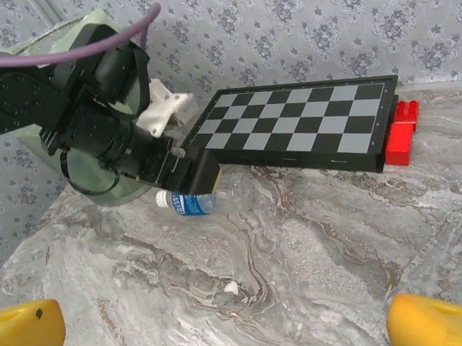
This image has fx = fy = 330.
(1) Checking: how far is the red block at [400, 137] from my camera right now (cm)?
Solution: 46.7 centimetres
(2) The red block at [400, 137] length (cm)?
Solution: 6.5 centimetres
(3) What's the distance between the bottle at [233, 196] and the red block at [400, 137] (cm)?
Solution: 26.7 centimetres
